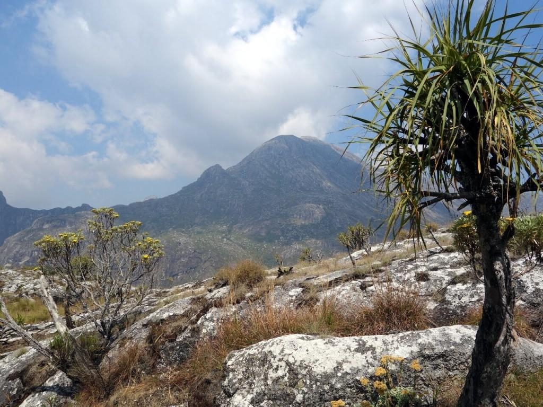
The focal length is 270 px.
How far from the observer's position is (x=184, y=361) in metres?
6.05

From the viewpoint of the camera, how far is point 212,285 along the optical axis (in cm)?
1248

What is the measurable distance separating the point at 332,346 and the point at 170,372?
367 centimetres

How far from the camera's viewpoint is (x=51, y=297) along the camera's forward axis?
664 cm

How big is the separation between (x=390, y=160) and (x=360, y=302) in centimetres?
380

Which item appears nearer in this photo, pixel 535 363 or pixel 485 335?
pixel 485 335

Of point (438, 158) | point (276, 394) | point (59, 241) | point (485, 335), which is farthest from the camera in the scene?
point (59, 241)

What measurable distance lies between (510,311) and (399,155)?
76.7 inches

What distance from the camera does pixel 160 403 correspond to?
15.0ft

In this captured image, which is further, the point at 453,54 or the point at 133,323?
the point at 133,323

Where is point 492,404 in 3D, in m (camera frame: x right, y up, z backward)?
(2.19, -1.99, -2.64)

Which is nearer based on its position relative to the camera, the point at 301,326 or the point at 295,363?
the point at 295,363

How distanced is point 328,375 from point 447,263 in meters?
5.31

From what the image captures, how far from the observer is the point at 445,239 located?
13.0m

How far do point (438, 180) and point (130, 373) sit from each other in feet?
22.4

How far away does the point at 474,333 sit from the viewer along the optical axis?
12.3 ft

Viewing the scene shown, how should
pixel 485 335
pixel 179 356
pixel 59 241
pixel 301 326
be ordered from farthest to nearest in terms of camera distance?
1. pixel 59 241
2. pixel 179 356
3. pixel 301 326
4. pixel 485 335

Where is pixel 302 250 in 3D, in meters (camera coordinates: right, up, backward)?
(3.50, -5.36, -30.05)

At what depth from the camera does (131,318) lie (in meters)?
9.12

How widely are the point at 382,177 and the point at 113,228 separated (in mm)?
7781

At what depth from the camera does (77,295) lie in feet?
24.7

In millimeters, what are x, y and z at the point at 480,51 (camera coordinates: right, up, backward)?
(1971, 1436, -2506)

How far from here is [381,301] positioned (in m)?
4.91
